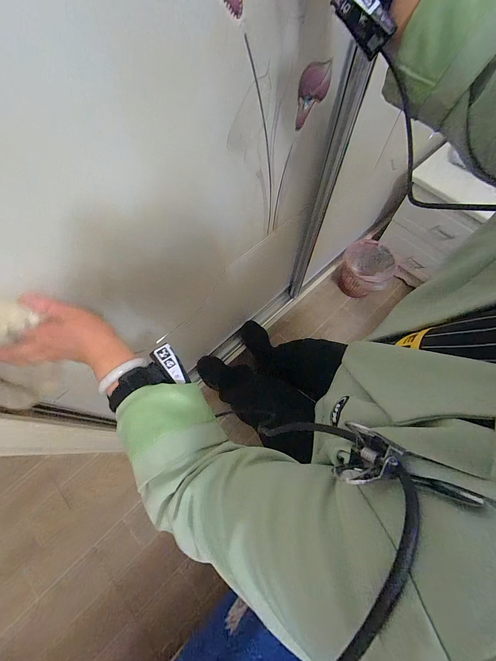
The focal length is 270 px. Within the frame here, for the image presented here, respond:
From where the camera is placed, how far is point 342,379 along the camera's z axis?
0.32 meters

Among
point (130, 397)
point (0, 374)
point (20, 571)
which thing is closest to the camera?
point (130, 397)

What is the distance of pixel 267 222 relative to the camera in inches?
26.53

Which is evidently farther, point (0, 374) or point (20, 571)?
point (20, 571)

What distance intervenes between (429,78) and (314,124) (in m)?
0.29

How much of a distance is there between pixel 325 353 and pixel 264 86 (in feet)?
2.79

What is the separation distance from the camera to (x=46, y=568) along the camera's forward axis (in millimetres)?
926

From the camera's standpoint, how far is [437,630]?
89 millimetres

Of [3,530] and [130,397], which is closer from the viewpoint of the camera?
[130,397]

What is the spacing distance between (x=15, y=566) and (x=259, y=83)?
1.52 meters

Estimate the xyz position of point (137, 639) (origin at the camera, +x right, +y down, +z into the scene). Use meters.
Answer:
(-0.350, 0.981, 0.864)

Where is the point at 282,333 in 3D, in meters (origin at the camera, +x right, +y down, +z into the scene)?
(0.160, 0.014, 1.257)

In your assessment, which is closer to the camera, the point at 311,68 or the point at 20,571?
the point at 311,68

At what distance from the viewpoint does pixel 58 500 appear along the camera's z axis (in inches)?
39.65

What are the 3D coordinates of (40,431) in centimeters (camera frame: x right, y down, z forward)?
(-34.4, 16.8, 45.2)

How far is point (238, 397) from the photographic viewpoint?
1.03m

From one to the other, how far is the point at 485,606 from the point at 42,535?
1.36m

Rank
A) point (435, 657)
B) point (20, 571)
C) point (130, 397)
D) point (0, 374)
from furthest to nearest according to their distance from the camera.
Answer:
point (20, 571)
point (0, 374)
point (130, 397)
point (435, 657)

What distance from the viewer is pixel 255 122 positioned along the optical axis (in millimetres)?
432

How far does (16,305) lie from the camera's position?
32.1cm

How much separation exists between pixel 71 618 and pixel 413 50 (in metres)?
1.54

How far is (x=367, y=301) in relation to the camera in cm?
128.7

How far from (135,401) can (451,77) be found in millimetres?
497
